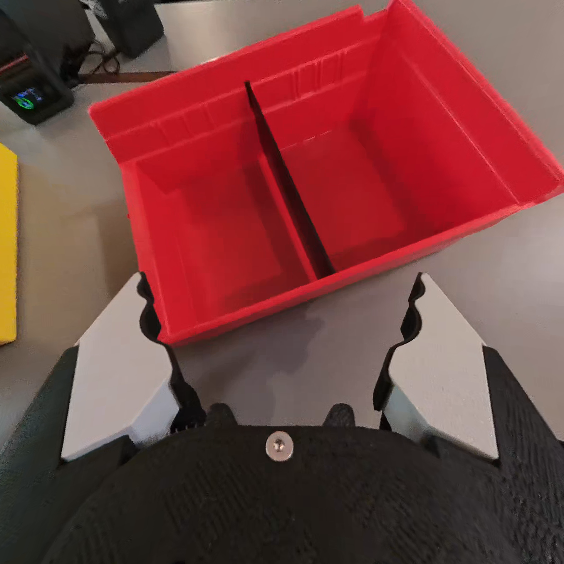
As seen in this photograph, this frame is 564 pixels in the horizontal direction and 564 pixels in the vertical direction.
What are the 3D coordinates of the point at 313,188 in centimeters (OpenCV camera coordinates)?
(3.6, -10.6, 26.9)

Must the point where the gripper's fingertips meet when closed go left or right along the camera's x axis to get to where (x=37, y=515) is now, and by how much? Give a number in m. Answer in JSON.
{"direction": "left", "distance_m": 0.045}

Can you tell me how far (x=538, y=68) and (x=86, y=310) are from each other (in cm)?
60.0

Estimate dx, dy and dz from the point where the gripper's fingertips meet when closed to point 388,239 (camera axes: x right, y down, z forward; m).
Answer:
(0.110, -0.030, 0.090)

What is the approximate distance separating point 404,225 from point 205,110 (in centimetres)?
22.6

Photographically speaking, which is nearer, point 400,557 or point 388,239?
point 400,557

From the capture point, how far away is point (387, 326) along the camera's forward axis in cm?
22.4

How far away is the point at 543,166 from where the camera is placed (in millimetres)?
143

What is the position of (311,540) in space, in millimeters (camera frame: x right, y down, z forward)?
(5, 42, 39)

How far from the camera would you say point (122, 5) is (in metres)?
0.31

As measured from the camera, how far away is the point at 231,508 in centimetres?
4.2

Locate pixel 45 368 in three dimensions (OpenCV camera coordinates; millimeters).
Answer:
(-245, 90, 245)

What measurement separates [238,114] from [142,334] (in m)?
0.24

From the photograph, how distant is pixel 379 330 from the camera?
0.22 meters

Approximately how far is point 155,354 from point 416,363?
0.267 ft

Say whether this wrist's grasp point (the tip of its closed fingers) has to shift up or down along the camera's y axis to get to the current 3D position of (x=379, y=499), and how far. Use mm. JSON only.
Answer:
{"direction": "down", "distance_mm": 53}

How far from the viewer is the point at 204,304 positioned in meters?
0.25

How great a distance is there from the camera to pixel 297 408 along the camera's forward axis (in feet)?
0.70

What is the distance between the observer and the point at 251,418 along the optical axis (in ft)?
0.70

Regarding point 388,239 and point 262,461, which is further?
point 388,239

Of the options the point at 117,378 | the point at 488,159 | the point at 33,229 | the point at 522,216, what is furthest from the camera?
the point at 33,229

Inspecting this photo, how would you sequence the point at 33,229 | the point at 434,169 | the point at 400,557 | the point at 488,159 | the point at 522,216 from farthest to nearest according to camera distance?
1. the point at 33,229
2. the point at 522,216
3. the point at 434,169
4. the point at 488,159
5. the point at 400,557

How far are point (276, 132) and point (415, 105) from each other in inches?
5.38

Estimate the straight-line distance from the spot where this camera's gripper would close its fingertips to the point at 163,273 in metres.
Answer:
0.12

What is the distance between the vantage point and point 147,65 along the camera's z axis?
0.36 m

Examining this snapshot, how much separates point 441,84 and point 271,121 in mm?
153

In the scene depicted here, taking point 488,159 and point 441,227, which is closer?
point 488,159
